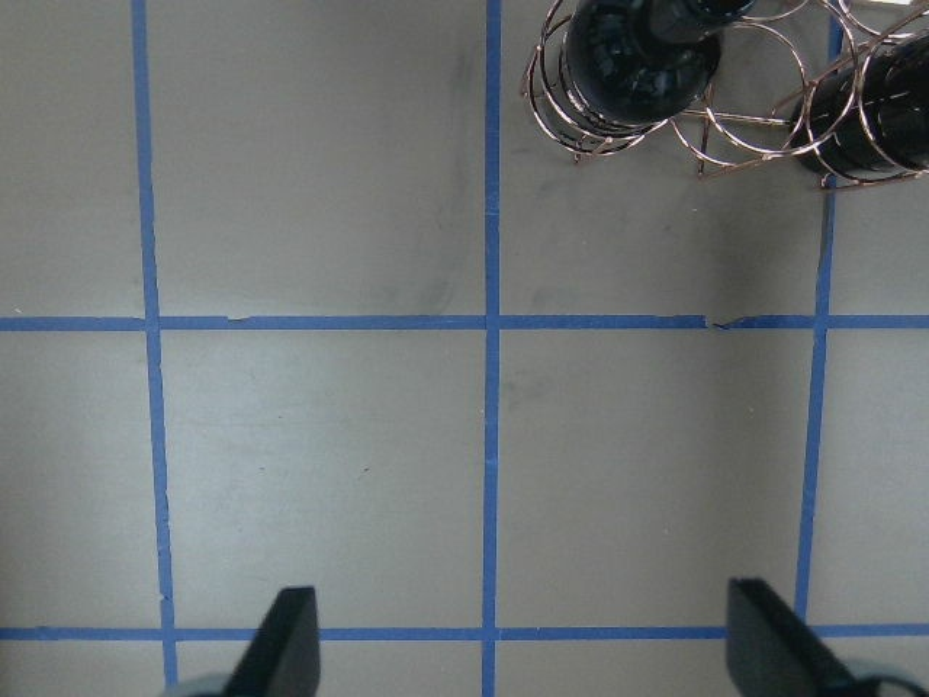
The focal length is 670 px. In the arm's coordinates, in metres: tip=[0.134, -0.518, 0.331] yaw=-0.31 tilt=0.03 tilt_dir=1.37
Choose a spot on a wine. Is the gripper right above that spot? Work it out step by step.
Wine: pixel (640, 57)
Going straight down, the gripper lands at: (487, 398)
Gap right in the image: about 0.064 m
Gap up in the image: about 0.173 m
Image right, in the arm's axes = (cos(yaw), sin(yaw)) = (cos(-0.31), sin(-0.31)) = (0.952, -0.305)
Image up, in the arm's axes = (-sin(yaw), cos(yaw)) = (0.305, 0.952)
Move = gap right * image right + gap up * image up = 0.064 * (0.952, -0.305) + 0.173 * (0.305, 0.952) = (0.114, 0.145) m
New position = tip + move = (0.134, -0.518) + (0.114, 0.145) = (0.248, -0.373) m
Distance to move = sqrt(0.114^2 + 0.145^2) = 0.184 m
Lined up (within 0.02 m)? 0.184 >= 0.02, so no
